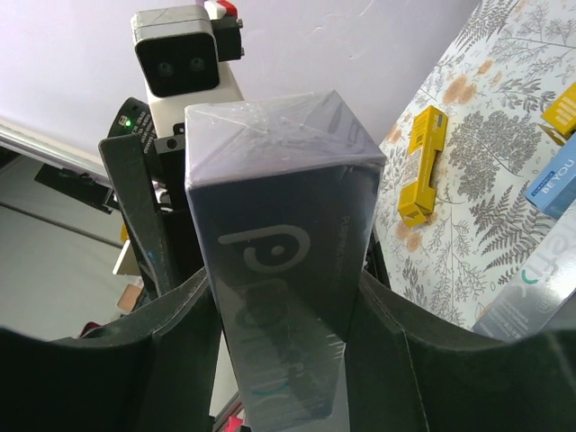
Q1. Point (397, 112): less than 40 in from camera?
A1. yes

Q2. What's the range from the camera to point (354, 147) in inches?
A2. 3 in

Q3. More than 6.3 in between the camera and point (184, 343)?
A3. no

Q4. Point (319, 365) vs point (152, 399): is the first one nearer the camera?
A4. no

Q5. Compute the depth of point (343, 182) in camera coordinates. (in inches)
A5. 3 in

Q6. How far off is point (274, 175) from whoever took this picture in inches?
A6. 3 in

